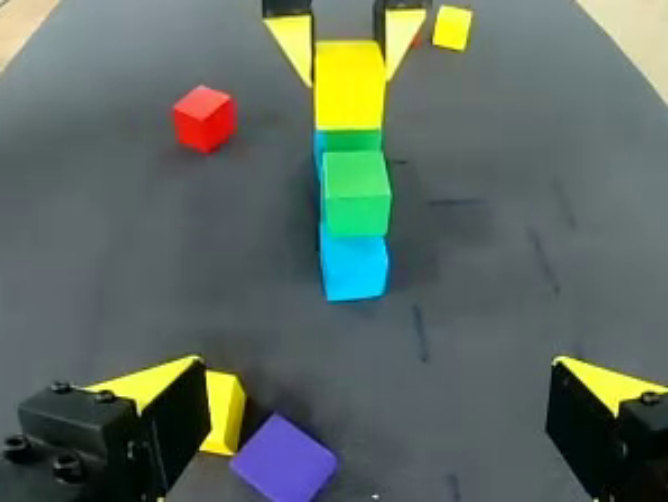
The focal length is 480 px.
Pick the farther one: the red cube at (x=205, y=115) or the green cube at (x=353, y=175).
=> The red cube is more distant.
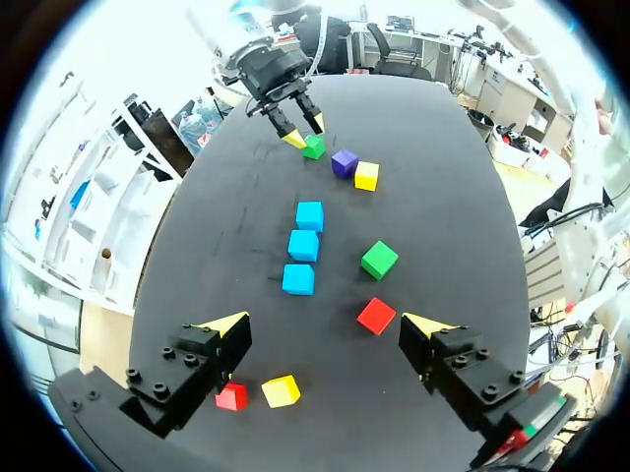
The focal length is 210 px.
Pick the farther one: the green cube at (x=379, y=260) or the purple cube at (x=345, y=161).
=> The purple cube is more distant.
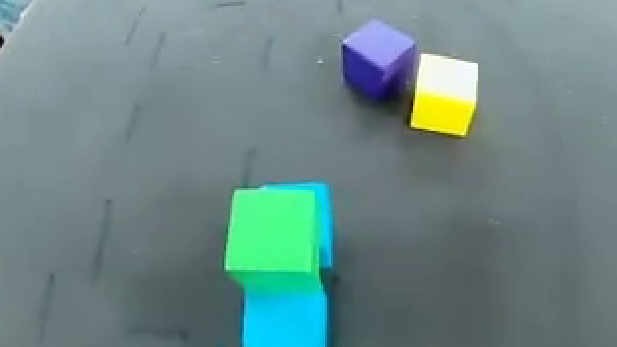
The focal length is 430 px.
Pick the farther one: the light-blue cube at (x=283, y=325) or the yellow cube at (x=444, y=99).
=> The yellow cube is more distant.
